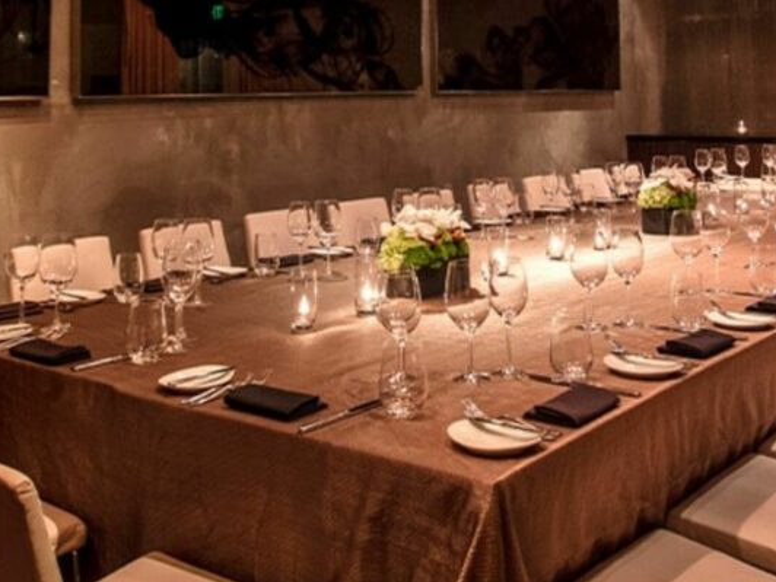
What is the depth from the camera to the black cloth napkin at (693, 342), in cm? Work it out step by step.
Edge pixels: (665, 354), (730, 334)
Actual span parallel to the image plane ≈ 14.9 cm
Span in the image = √((730 − 665)² + (354 − 334)²) = 68 px
Focal length ≈ 1020 px
Depth = focal length × actual span ÷ span in the image = 1020 × 14.9 ÷ 68 = 223.5 cm
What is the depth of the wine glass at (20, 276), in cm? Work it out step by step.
Edge pixels: (32, 240), (20, 323)
Actual span parallel to the image plane ≈ 23.9 cm
Span in the image = √((32 − 20)² + (323 − 240)²) = 84 px
Depth = focal length × actual span ÷ span in the image = 1020 × 23.9 ÷ 84 = 290.2 cm
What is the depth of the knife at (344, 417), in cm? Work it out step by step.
Edge pixels: (298, 432), (381, 400)
Actual span parallel to the image plane ≈ 16.2 cm
Span in the image = √((381 − 298)² + (432 − 400)²) = 89 px
Depth = focal length × actual span ÷ span in the image = 1020 × 16.2 ÷ 89 = 185.7 cm
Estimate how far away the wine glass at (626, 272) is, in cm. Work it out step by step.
Edge pixels: (628, 229), (628, 328)
Actual span parallel to the image plane ≈ 26.5 cm
Span in the image = 328 − 229 = 99 px
Depth = focal length × actual span ÷ span in the image = 1020 × 26.5 ÷ 99 = 273.0 cm
